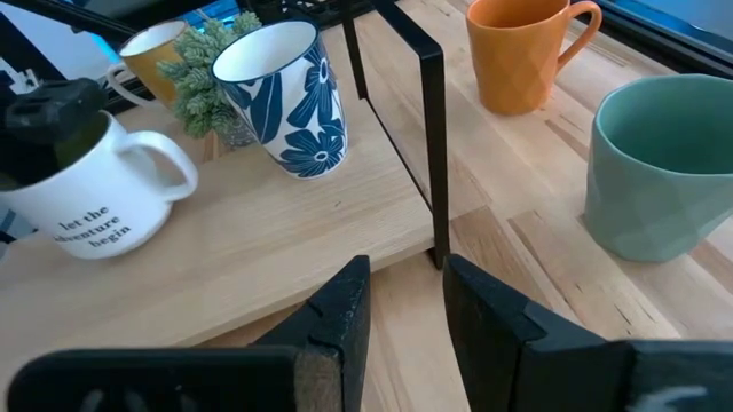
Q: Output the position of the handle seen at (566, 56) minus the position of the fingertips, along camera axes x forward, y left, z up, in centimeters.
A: [25.5, -18.0, 16.6]
